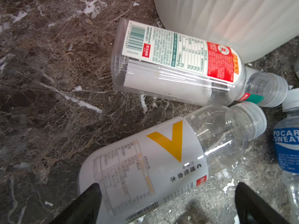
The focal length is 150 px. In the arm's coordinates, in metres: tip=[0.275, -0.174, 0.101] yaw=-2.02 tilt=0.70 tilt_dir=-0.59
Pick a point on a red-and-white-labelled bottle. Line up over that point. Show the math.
Red-and-white-labelled bottle: at (179, 63)
Spot straight below the gripper: (162, 182)
Gap right in the image ≈ 0.015 m
Gap up in the image ≈ 0.095 m
Image right, in the arm's axes = (cos(yaw), sin(yaw)) = (cos(-2.02), sin(-2.02)) = (-0.434, -0.901)
Image up, in the arm's axes = (-sin(yaw), cos(yaw)) = (0.901, -0.434)
Move = gap right × image right + gap up × image up = 0.015 × (-0.434, -0.901) + 0.095 × (0.901, -0.434) = (0.079, -0.055) m
Target = tip + move = (0.275, -0.174) + (0.079, -0.055) = (0.354, -0.229) m
Distance to move = √(0.079² + (-0.055)²) = 0.096 m
Lined up already (within 0.02 m)? 0.096 ≥ 0.02, so no
